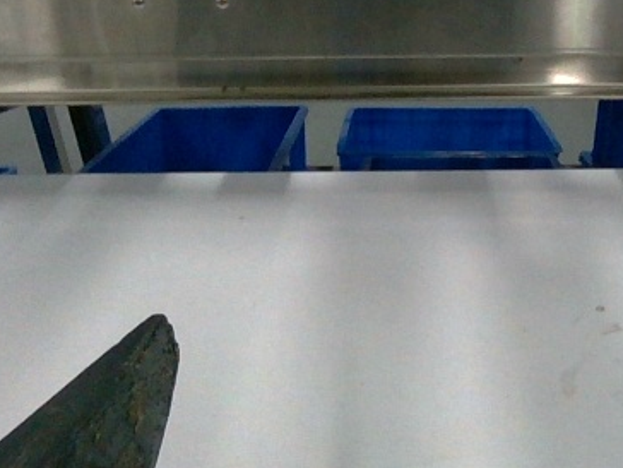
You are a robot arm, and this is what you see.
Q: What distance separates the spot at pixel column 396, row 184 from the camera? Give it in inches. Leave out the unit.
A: 21.8
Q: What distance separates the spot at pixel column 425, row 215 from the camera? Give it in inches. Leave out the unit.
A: 20.3
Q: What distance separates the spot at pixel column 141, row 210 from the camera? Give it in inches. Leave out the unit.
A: 21.7
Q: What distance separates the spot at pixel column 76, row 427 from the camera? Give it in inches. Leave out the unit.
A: 3.2
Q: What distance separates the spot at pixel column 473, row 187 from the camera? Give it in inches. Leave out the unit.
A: 21.4
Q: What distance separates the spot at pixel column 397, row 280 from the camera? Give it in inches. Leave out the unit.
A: 17.9
